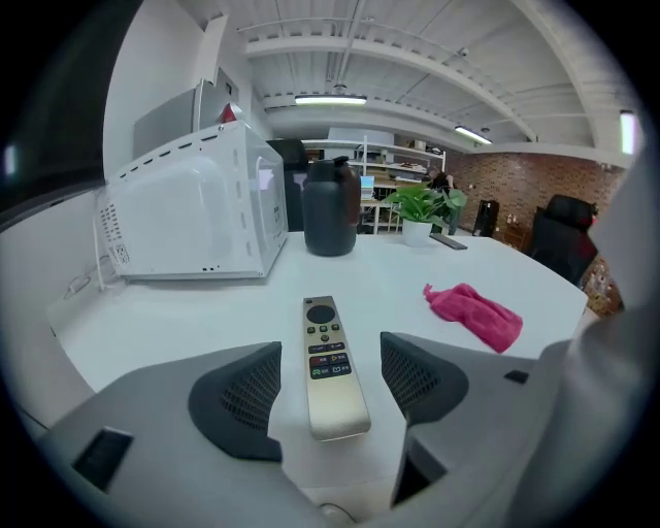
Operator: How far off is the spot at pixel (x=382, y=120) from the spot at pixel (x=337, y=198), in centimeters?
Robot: 388.0 centimeters.
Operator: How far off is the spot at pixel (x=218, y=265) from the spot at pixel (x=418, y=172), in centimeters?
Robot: 380.7 centimeters.
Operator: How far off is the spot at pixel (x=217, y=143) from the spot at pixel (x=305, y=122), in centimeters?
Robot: 373.5 centimeters.
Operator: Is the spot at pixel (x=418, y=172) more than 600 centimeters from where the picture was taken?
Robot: No.
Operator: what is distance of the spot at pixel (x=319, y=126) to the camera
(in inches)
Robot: 111.7 inches.
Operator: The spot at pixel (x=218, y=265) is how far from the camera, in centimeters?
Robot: 23.3 centimeters.
